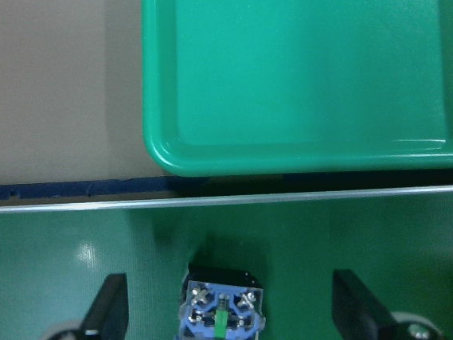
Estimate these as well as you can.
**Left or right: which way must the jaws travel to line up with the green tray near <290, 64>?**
right

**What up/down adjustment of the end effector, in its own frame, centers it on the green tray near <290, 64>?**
105 millimetres up

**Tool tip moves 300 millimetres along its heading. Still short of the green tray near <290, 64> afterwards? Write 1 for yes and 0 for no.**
0

